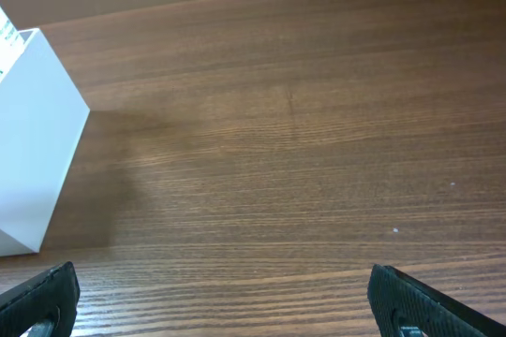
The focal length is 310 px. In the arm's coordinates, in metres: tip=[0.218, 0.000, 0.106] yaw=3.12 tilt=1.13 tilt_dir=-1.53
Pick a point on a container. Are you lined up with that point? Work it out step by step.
Container: at (5, 159)
Where the gripper would land if lowered vertically: below the picture
Gap right in the picture ~ -0.181 m
Gap up in the picture ~ 0.114 m
Picture right, in the arm's axes = (cos(yaw), sin(yaw)) = (cos(3.12), sin(3.12)) = (-1.000, 0.022)
Picture up, in the arm's axes = (-sin(yaw), cos(yaw)) = (-0.022, -1.000)
Move = gap right * picture right + gap up * picture up = -0.181 * (-1.000, 0.022) + 0.114 * (-0.022, -1.000) = (0.178, -0.118) m
New position = tip + move = (0.218, 0.000) + (0.178, -0.118) = (0.396, -0.118) m
Distance to move = sqrt(0.178**2 + (-0.118)**2) = 0.214 m
Lined up (within 0.02 m)? 0.214 >= 0.02, so no
